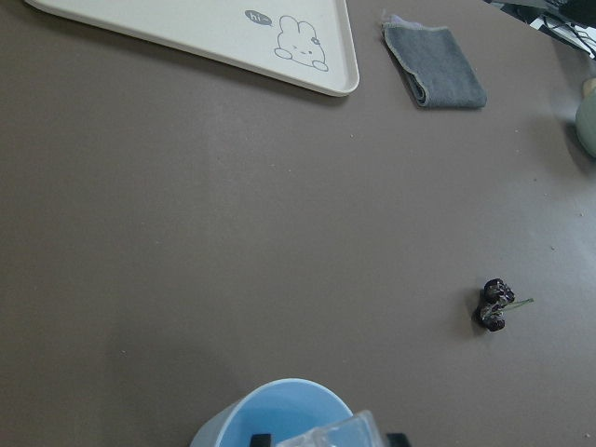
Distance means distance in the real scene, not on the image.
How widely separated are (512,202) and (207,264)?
1.222ft

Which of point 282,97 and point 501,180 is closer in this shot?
point 282,97

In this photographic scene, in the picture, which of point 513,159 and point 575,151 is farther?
point 575,151

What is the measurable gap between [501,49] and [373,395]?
0.57 m

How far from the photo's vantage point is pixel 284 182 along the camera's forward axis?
355 millimetres

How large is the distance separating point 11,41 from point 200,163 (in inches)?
5.91

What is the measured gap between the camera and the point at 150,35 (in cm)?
34.2

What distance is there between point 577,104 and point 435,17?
0.983 ft

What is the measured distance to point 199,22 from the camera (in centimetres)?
38.2

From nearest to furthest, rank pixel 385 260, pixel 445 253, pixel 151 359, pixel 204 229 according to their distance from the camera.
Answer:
pixel 151 359 < pixel 204 229 < pixel 385 260 < pixel 445 253

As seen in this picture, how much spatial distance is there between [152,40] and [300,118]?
0.14m

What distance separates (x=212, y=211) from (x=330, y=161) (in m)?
0.13

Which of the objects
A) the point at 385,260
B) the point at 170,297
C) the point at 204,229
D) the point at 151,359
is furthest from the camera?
the point at 385,260

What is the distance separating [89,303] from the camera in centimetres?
25.2

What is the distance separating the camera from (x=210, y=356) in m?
0.27

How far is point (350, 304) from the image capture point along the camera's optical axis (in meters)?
0.34

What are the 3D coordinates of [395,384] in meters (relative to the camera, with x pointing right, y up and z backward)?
(0.073, -0.119, -0.325)

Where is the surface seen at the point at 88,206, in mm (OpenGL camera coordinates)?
(-133, 13, -274)

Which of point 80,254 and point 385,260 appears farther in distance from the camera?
point 385,260

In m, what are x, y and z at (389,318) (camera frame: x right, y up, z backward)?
(0.073, -0.074, -0.348)

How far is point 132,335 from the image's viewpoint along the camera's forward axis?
0.838ft

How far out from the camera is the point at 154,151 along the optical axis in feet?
1.02

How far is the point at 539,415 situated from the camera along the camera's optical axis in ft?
1.25
